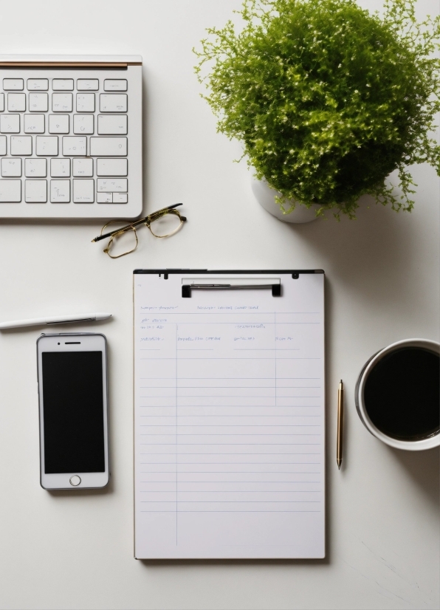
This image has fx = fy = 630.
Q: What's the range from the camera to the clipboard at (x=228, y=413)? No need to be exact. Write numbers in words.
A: sixty-four centimetres
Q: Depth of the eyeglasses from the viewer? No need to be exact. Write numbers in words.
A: sixty-four centimetres
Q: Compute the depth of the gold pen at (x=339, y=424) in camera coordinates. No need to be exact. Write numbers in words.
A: sixty-three centimetres
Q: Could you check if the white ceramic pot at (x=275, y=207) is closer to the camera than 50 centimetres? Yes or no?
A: no
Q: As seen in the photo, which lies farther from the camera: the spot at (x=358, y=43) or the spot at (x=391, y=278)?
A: the spot at (x=391, y=278)
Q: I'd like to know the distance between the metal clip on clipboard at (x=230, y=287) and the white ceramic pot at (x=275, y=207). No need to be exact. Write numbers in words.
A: nine centimetres
